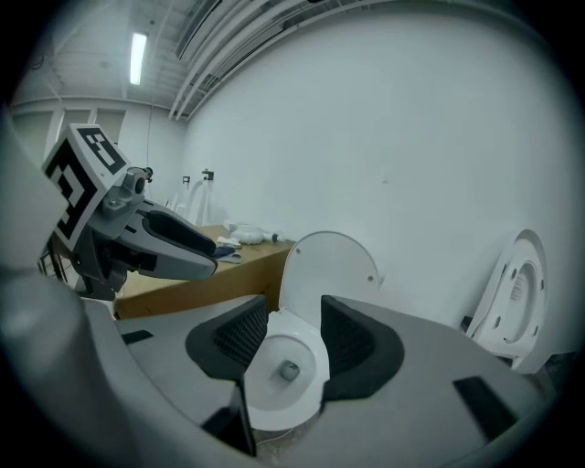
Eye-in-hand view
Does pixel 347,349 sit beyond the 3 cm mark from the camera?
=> yes
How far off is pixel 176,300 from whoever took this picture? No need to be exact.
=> 31 cm
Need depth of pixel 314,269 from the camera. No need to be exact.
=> 51 cm
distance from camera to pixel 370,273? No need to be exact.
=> 39 cm
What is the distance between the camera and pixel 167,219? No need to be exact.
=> 14 cm
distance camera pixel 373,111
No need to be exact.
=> 49 cm
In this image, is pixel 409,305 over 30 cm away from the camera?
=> yes
